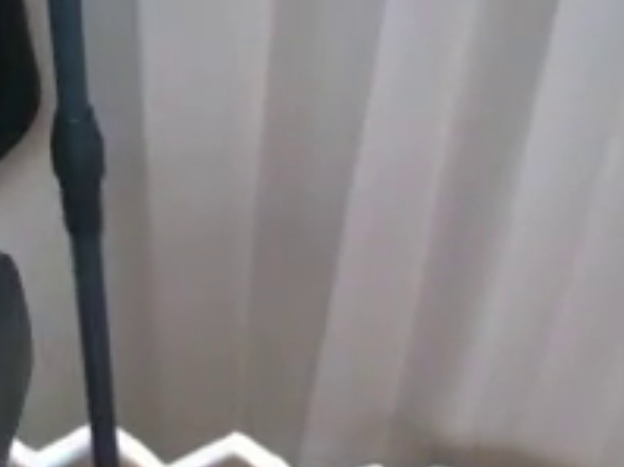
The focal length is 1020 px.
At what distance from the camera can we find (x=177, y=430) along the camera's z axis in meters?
1.405

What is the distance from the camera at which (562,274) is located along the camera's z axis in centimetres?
115.1

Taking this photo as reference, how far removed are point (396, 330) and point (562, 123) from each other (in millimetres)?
344

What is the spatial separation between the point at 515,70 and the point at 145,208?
44.2 centimetres

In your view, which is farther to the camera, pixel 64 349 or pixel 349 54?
pixel 64 349

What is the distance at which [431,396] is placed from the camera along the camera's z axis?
130.1cm

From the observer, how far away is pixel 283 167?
1111mm

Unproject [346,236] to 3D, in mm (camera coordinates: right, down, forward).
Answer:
(40, 5, 1155)

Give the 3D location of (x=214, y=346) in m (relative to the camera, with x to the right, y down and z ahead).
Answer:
(-0.124, 0.147, 1.293)

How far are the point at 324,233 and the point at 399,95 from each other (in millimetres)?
198

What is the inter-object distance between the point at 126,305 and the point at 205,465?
0.291 metres

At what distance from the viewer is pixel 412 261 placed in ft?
3.834

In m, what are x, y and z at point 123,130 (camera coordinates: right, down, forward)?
(-0.201, -0.109, 1.104)

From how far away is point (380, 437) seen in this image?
1.360 metres

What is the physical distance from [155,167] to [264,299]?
21.8cm

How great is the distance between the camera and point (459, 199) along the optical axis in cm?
110.7

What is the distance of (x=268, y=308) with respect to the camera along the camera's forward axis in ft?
4.080

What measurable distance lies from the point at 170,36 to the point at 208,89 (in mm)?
66

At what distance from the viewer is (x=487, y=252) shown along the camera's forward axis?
114.7cm
